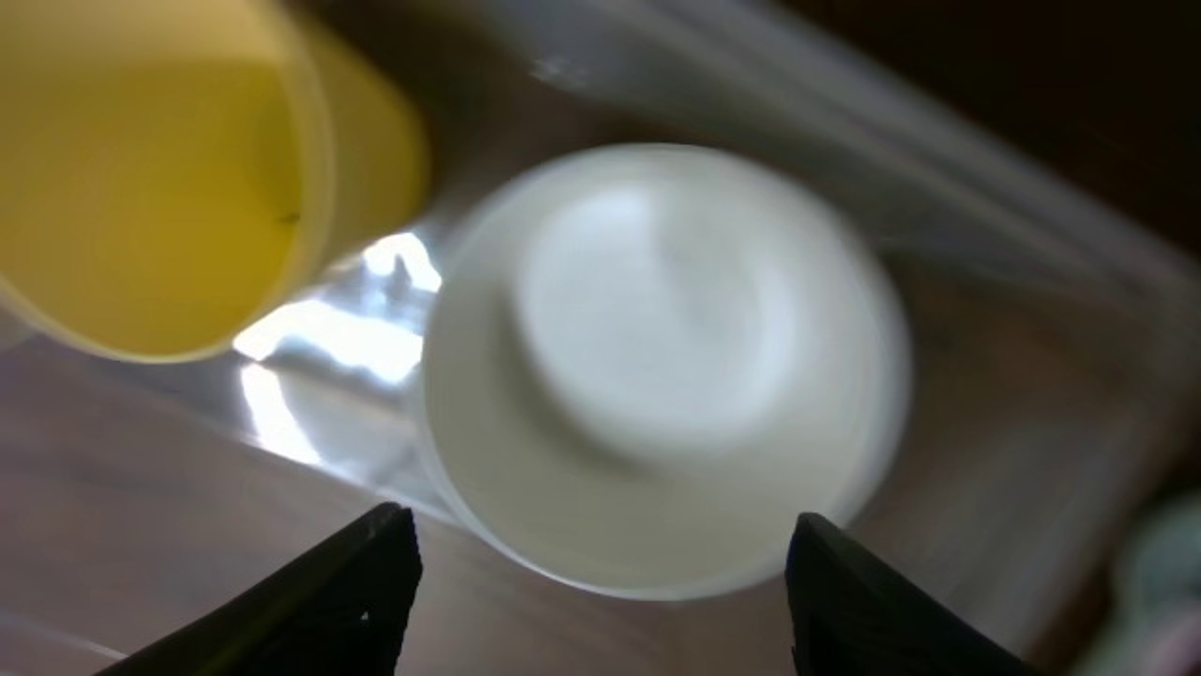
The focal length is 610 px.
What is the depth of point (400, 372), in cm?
21.8
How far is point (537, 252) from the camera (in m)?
0.21
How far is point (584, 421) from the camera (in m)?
0.22
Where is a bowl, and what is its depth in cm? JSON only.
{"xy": [657, 367], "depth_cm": 21.5}
